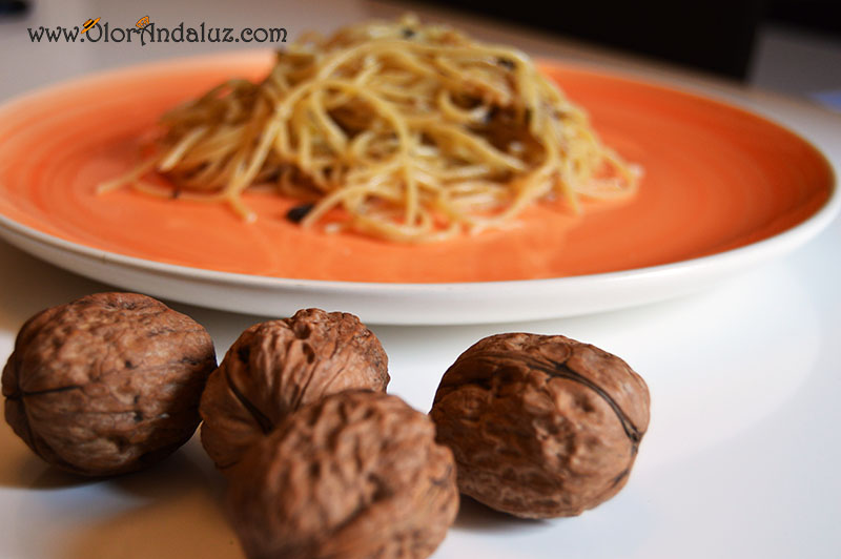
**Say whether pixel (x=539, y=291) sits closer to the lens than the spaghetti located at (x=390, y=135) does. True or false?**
True.

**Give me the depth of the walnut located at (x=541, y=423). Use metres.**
It's roughly 0.249 m from the lens.

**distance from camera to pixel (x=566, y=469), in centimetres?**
About 24.8 cm from the camera.

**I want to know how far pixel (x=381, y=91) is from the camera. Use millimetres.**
That's 434 mm.

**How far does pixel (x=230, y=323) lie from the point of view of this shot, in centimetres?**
About 32.5 cm from the camera.

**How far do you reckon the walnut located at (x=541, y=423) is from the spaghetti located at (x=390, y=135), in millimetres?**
approx 199 mm

